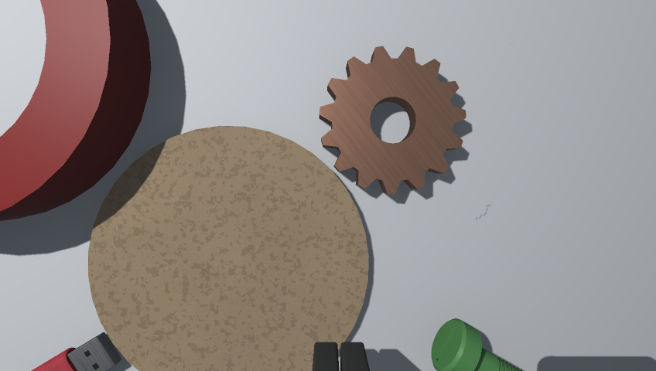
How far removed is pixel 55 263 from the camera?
0.405ft

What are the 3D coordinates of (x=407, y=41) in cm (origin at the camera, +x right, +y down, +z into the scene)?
(2.9, -5.3, 12.5)

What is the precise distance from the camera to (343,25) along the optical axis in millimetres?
124

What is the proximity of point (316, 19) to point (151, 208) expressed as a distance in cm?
9.0

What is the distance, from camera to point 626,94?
128 mm

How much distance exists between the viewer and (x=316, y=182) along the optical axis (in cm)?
12.1

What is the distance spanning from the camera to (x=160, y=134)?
0.123m

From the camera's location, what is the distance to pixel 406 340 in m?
0.128

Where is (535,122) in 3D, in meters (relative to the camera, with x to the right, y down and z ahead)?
(0.077, -0.023, 0.127)

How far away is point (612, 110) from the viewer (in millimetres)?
128

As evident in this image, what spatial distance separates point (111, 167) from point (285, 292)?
0.077 metres

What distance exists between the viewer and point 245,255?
0.121 metres

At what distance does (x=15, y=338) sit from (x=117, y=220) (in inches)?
2.32

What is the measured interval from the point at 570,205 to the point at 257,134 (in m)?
0.119
